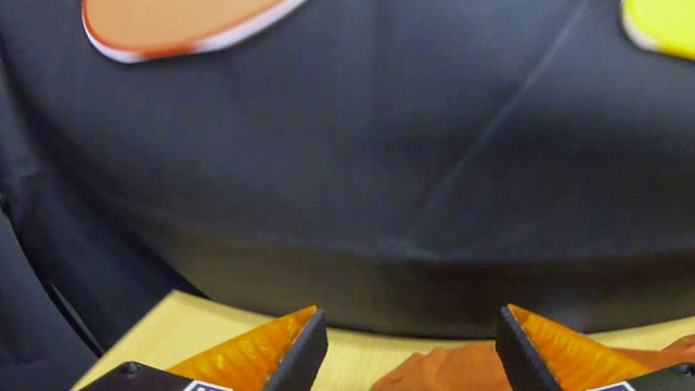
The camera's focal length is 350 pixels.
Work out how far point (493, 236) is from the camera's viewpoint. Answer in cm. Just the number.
19.9
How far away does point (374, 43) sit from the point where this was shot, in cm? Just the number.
17.2
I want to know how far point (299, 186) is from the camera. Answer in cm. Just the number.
21.8
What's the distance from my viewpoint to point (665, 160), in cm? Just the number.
14.5
